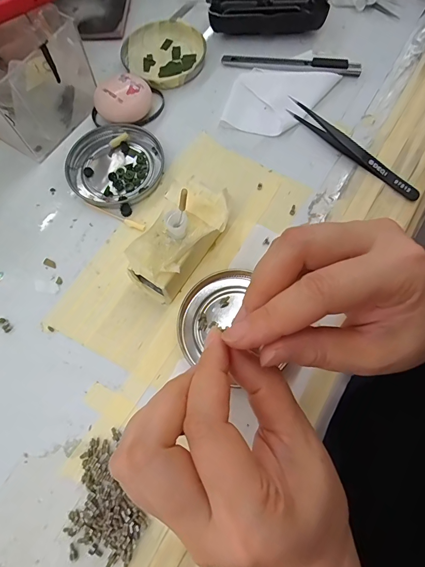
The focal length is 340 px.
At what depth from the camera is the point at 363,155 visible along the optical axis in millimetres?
276

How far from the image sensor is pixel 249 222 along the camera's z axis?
0.27 m

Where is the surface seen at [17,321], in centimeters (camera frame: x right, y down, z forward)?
(-14.0, 2.7, 24.8)

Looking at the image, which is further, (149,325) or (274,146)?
(274,146)

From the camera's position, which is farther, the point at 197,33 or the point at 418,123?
the point at 197,33

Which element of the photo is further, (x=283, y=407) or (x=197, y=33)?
(x=197, y=33)

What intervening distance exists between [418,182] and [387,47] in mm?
155

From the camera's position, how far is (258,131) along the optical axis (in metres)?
0.30

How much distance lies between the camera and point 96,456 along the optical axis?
214 mm

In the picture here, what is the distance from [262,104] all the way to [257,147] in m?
0.04

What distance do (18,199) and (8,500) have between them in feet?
0.71

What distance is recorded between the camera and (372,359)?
158mm

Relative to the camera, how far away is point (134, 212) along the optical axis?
276mm

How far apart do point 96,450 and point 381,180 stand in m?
0.28

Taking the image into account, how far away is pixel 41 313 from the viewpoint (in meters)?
0.25

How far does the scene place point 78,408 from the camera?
227 millimetres

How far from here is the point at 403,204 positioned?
0.886 ft

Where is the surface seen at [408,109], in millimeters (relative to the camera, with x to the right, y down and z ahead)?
(167, -148, 294)

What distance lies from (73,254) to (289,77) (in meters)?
0.25

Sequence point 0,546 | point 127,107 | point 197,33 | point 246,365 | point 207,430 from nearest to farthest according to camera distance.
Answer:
point 207,430, point 246,365, point 0,546, point 127,107, point 197,33

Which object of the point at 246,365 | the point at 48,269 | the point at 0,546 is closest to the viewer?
the point at 246,365

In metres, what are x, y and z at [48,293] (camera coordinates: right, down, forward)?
(-0.121, 0.007, 0.255)

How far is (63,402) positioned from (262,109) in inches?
11.28
